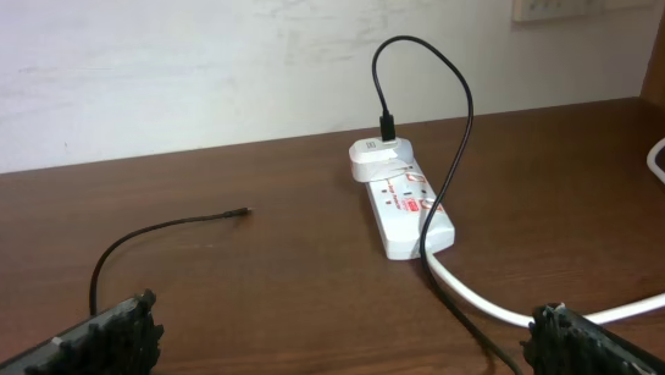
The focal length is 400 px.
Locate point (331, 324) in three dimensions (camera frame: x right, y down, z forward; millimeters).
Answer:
(-1, 106, 310)

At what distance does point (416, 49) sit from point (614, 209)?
33.6 centimetres

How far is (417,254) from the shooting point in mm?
359

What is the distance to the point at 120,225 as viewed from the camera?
1.511ft

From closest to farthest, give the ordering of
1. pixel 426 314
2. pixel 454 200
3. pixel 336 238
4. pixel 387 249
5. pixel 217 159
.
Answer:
pixel 426 314 → pixel 387 249 → pixel 336 238 → pixel 454 200 → pixel 217 159

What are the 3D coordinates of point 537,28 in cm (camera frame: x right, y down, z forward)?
(30.9, -23.9, 57.6)

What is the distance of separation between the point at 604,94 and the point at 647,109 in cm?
6.7

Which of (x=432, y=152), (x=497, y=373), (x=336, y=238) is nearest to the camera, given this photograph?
(x=497, y=373)

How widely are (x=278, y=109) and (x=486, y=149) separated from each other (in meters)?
0.308

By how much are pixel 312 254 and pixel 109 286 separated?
0.189 metres

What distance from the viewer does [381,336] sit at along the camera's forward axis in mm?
296

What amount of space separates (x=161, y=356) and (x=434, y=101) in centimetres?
50.6

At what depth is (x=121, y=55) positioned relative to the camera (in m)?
0.546

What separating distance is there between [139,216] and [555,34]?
63.6 centimetres

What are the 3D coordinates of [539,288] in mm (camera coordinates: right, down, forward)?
(168, 82, 317)

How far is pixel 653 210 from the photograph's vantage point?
38.4 centimetres

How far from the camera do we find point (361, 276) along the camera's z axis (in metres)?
0.350

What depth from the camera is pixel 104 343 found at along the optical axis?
0.077 m

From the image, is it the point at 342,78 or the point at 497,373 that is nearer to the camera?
the point at 497,373

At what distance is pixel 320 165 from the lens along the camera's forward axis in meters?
0.536

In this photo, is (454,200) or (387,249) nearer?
(387,249)

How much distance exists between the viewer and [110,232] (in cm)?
45.0

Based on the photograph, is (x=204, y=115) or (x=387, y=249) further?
(x=204, y=115)
